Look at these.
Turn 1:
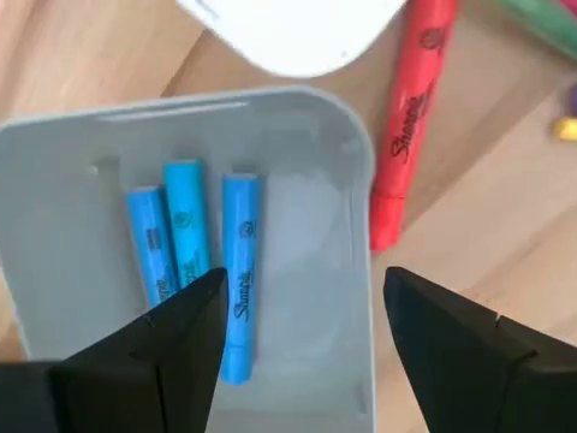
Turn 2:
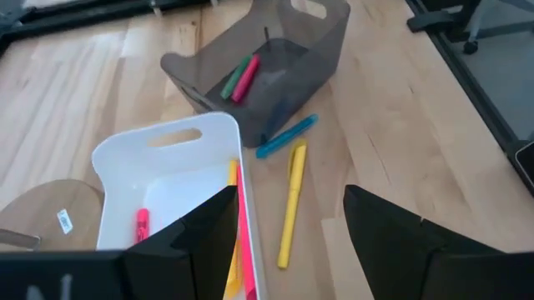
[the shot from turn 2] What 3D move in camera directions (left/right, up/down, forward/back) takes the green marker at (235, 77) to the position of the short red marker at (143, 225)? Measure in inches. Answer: Left by 3.5 inches, down by 7.1 inches, back by 3.3 inches
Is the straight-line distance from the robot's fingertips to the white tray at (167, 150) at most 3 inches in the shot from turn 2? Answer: No
